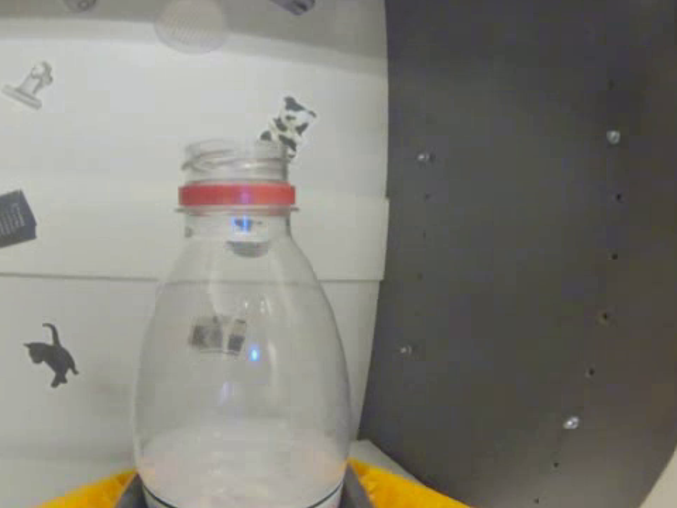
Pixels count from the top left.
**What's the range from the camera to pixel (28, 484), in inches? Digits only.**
9.2

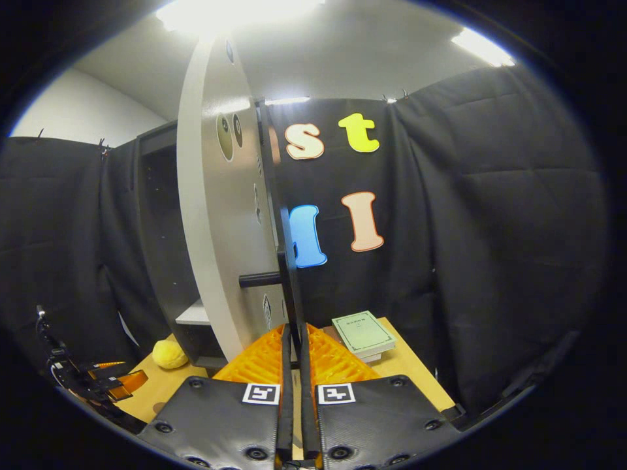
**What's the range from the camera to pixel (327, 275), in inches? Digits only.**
37.1

